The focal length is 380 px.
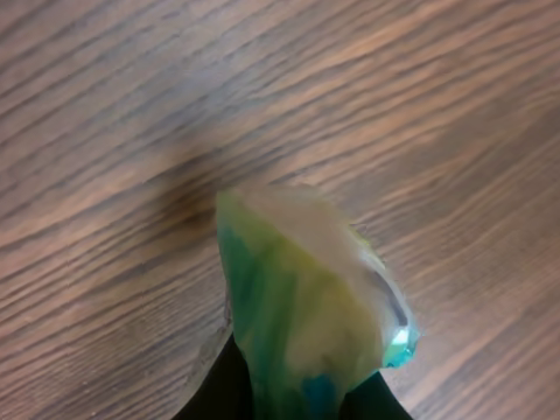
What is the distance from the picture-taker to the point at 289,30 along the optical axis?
0.157 metres

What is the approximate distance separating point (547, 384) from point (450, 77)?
181 mm

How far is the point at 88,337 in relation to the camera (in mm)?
163

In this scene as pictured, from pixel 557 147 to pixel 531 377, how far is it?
12.8cm

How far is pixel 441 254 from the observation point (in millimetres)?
185

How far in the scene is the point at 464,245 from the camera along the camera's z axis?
0.186m

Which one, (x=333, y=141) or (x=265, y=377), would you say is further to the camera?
(x=333, y=141)

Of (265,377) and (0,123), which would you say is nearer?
(265,377)

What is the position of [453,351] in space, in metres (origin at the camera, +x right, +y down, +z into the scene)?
(0.091, 0.075, 0.195)

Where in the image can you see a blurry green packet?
(309,305)

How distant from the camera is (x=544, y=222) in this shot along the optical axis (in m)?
0.192

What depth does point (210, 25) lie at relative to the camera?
0.152 meters

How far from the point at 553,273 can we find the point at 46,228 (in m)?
0.247

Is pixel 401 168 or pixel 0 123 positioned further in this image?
pixel 401 168

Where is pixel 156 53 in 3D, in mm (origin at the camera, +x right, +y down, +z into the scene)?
(-48, -62, 150)

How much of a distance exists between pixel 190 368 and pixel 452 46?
18.8 centimetres

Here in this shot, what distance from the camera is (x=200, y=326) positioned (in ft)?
0.557

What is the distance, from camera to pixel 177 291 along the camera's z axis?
0.166 meters
